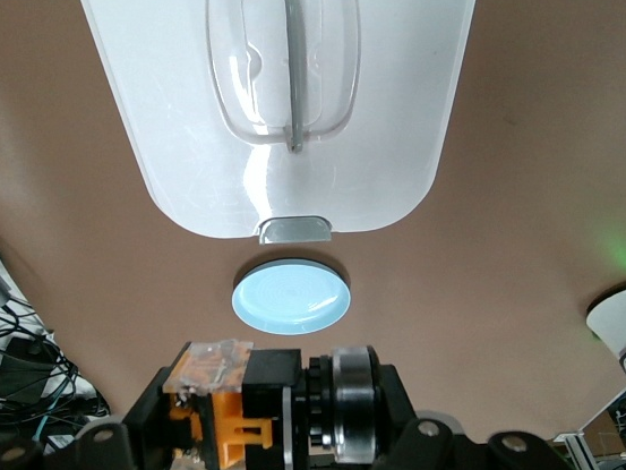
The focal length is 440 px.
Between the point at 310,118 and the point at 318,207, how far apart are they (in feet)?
0.291

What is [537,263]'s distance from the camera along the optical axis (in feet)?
2.291

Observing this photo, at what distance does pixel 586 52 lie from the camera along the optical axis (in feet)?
1.481

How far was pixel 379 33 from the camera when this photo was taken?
27.4cm

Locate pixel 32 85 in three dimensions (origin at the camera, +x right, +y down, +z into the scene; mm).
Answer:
(-290, -154, 440)

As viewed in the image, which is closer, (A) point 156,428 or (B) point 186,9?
(A) point 156,428

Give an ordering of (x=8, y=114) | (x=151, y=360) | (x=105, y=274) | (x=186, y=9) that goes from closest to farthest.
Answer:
(x=186, y=9) < (x=8, y=114) < (x=105, y=274) < (x=151, y=360)

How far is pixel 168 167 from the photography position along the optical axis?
338mm

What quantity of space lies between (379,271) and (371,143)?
1.248ft

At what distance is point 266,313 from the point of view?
74.4 centimetres

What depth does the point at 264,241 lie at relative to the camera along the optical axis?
399 mm

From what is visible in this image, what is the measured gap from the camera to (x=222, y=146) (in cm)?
32.8

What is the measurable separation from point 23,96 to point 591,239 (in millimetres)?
771

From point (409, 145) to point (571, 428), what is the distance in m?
1.272

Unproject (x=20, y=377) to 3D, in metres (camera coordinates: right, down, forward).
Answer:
(-0.563, 0.275, 0.835)

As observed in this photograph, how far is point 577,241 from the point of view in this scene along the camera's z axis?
2.183ft

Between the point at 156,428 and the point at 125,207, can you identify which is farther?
the point at 125,207

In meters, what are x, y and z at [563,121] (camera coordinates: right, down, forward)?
(0.292, -0.132, 0.509)

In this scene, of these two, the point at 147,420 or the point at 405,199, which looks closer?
the point at 147,420

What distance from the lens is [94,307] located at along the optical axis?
713 mm

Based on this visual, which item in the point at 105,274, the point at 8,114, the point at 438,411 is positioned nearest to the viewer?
the point at 8,114

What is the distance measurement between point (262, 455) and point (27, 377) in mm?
912

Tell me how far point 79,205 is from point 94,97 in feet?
0.538
